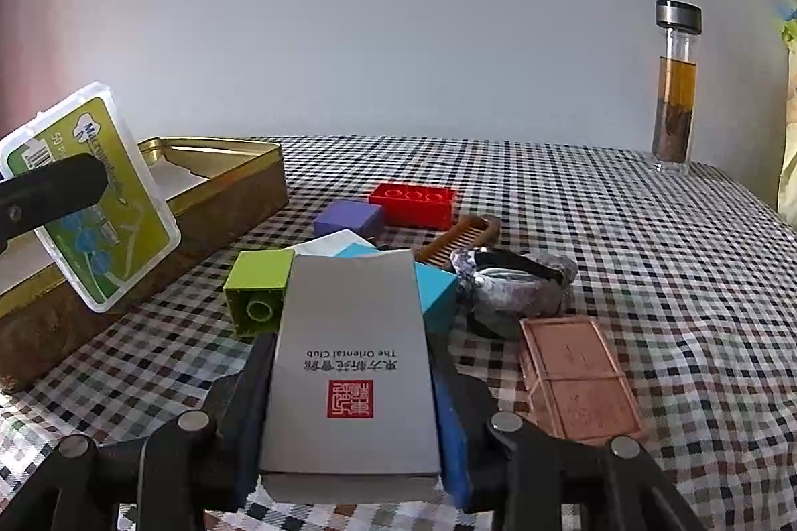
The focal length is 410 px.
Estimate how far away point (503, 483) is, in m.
0.063
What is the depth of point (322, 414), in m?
0.090
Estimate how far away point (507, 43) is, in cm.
45.6
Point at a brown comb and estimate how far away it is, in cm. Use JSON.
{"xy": [473, 229], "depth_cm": 26.7}
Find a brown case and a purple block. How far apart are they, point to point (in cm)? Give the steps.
Brown case: at (581, 399), depth ~ 13.0 cm
Purple block: at (361, 217), depth ~ 28.0 cm
Difference across the image ~ 10.9 cm
Depth difference = 28.0 - 13.0 = 15.0 cm
Straight-line distance = sqrt(difference across the image**2 + depth difference**2) = sqrt(10.9**2 + 15.0**2) = 18.5 cm
